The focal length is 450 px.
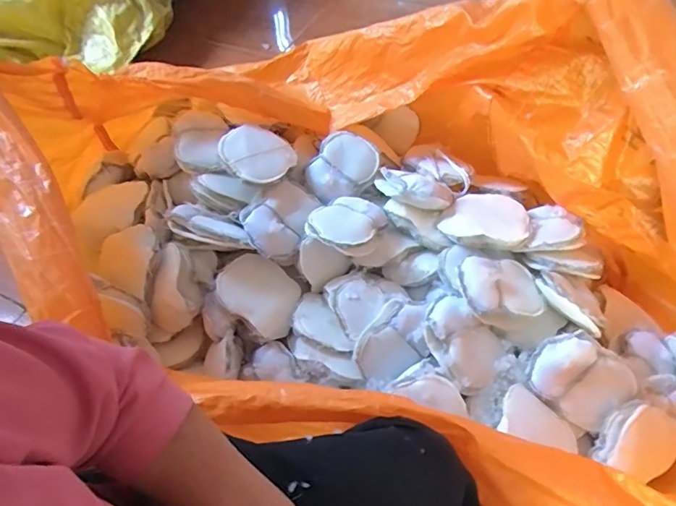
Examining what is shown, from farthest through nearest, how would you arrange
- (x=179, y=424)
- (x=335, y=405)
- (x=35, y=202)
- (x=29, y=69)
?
(x=29, y=69) > (x=35, y=202) > (x=335, y=405) > (x=179, y=424)

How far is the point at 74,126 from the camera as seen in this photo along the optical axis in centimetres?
91.7

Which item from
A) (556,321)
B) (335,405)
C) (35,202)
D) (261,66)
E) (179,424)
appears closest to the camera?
(179,424)

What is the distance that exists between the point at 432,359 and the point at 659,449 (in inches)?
16.49

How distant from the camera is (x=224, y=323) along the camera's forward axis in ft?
2.906

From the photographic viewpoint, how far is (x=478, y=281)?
0.821 metres

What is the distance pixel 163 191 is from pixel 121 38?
70.2 cm

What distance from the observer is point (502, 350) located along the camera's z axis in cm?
82.9

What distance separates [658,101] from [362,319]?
56.8cm

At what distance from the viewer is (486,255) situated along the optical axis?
0.927m

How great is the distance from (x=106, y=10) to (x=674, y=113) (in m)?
1.466

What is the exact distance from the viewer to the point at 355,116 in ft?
3.470

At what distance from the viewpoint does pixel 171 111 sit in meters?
1.061

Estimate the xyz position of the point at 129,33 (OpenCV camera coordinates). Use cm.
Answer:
(-67.0, -70.4, 145.1)

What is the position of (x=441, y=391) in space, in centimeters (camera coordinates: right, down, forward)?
(16.9, 22.5, 73.6)

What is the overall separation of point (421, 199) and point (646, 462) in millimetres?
613

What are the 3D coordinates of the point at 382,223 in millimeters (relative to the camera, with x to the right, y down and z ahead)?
(89, -58, 903)

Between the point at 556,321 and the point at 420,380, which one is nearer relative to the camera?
the point at 420,380

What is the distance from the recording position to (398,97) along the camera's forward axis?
985 mm

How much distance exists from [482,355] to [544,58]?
1.837 feet

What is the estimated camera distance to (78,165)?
0.990m

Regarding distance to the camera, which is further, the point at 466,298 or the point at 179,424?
the point at 466,298

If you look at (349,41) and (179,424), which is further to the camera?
(349,41)
